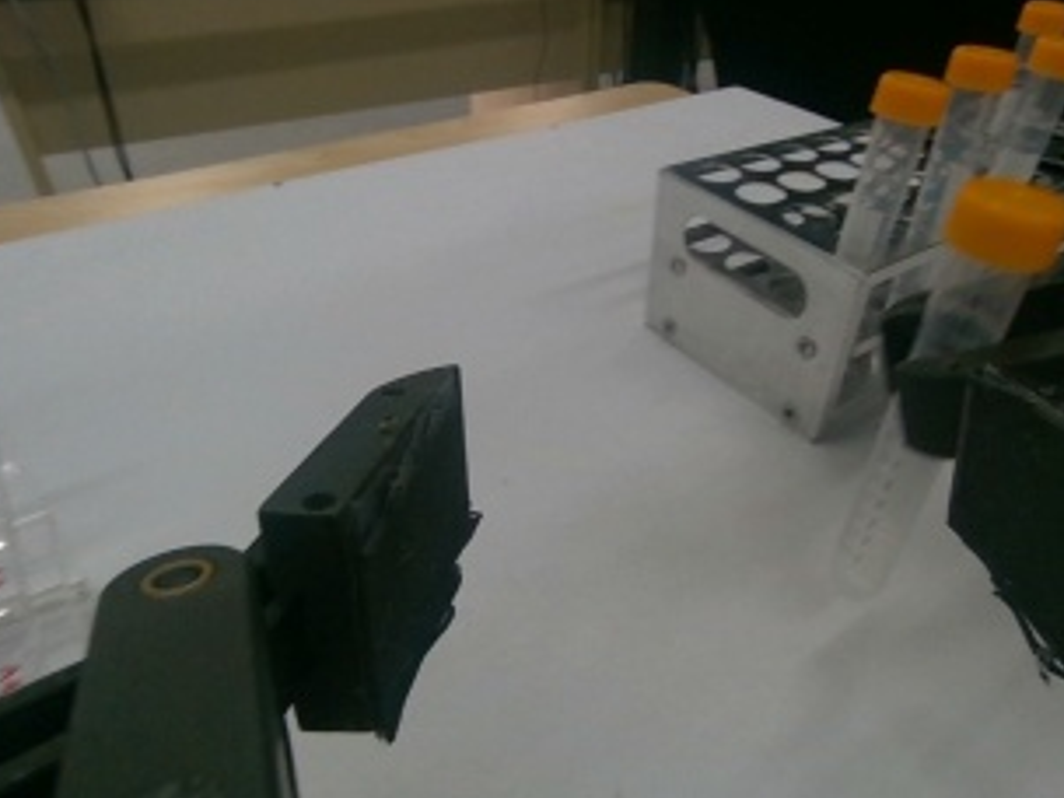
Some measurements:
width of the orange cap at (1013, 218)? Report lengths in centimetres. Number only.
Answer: 2.0
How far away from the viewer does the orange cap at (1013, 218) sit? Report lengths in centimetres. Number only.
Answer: 13.5
